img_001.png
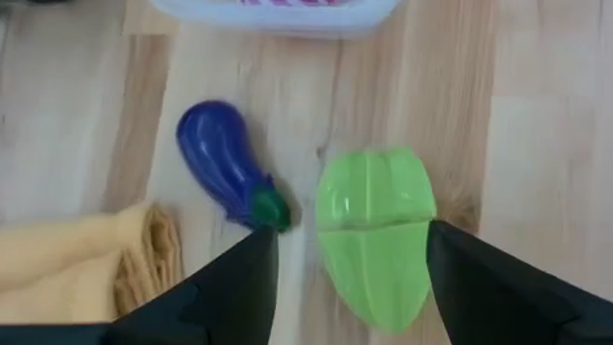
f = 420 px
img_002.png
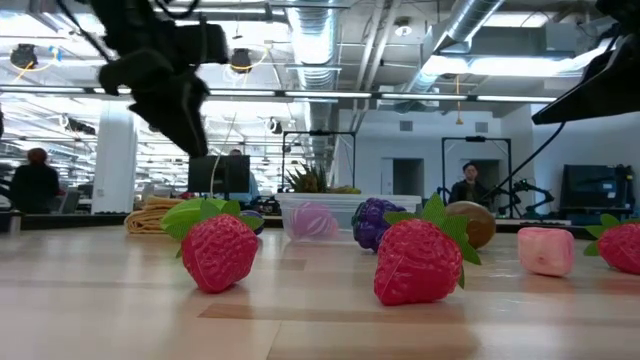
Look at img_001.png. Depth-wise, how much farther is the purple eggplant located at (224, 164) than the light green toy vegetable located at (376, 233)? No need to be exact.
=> 35 millimetres.
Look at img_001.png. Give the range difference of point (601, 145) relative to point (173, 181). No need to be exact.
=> -51 millimetres.
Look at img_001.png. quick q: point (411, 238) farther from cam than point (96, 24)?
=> No.
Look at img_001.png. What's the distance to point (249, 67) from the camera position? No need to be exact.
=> 233 millimetres.
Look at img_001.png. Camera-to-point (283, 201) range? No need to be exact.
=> 202 millimetres.
